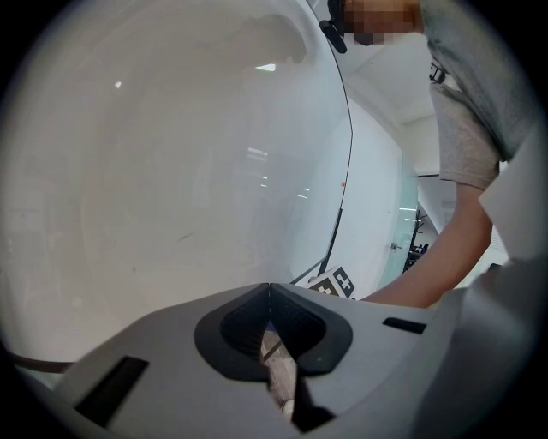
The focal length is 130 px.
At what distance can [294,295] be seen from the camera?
0.263 feet

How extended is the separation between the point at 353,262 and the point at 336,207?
93.2cm

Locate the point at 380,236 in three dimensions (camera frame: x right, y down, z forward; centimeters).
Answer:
(136.5, 21.3, 137.4)

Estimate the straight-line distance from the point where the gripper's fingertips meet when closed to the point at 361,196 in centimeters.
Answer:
143.8

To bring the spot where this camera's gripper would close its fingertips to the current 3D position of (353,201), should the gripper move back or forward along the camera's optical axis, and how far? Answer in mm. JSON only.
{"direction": "forward", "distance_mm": 1044}

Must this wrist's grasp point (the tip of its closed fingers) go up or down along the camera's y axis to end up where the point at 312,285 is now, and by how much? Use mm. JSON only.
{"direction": "down", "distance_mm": 66}

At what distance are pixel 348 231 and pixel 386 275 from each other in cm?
114.6

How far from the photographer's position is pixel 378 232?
4.419ft

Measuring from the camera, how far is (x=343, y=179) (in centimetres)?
71.5

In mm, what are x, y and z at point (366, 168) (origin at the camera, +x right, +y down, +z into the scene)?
(1011, -558, 1177)

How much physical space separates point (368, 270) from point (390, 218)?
762mm

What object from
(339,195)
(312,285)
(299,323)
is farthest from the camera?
(339,195)

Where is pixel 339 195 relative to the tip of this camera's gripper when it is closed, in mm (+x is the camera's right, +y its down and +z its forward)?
(376, -197, 593)

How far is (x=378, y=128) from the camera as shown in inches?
48.00

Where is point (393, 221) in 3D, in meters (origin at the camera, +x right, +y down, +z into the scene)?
(1.686, 0.029, 1.442)

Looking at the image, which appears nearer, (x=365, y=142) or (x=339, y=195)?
(x=339, y=195)

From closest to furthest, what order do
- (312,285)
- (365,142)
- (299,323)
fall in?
(299,323)
(312,285)
(365,142)

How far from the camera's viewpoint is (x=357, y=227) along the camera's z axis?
1.213 m

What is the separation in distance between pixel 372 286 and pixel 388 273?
0.990 ft

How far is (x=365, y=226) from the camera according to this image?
1251mm

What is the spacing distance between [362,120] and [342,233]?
1367 millimetres

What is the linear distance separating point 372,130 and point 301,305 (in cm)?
199.6

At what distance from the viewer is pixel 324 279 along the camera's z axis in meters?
0.204

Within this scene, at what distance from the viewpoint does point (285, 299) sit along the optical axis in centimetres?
7.9

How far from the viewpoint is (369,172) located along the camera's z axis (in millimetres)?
1194
